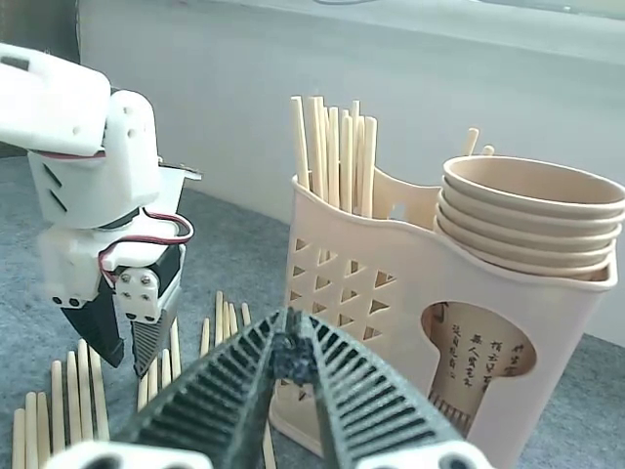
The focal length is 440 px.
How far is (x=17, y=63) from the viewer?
6.71 inches

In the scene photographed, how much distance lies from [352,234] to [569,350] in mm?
101

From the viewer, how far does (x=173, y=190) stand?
0.892ft

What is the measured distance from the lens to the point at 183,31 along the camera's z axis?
0.56 m

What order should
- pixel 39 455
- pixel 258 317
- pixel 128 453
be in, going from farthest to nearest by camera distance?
pixel 258 317 → pixel 39 455 → pixel 128 453

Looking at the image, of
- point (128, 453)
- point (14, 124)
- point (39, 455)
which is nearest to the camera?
point (128, 453)

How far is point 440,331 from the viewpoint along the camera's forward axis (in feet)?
0.69

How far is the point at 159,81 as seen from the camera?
0.60 m

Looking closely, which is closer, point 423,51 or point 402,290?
point 402,290

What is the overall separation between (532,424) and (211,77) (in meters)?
0.51

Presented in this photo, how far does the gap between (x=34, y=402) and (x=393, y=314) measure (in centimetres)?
22.0

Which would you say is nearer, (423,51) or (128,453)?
(128,453)

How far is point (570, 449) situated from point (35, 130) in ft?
1.17

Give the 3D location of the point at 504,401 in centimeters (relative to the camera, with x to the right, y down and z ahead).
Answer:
(8.0, 7.3, 19.5)

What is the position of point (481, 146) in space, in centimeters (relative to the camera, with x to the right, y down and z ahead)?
(15.6, -8.7, 43.1)

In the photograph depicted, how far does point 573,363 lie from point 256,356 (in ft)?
1.23

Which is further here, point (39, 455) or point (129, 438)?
point (39, 455)

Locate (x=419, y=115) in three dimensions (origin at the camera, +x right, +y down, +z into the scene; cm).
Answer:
(9.9, -12.2, 45.0)

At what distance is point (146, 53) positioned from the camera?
0.59 meters

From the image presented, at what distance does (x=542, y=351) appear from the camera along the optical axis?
178mm

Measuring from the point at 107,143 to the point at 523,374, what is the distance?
209 mm

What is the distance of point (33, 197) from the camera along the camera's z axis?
51.5 centimetres

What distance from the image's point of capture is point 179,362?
308mm
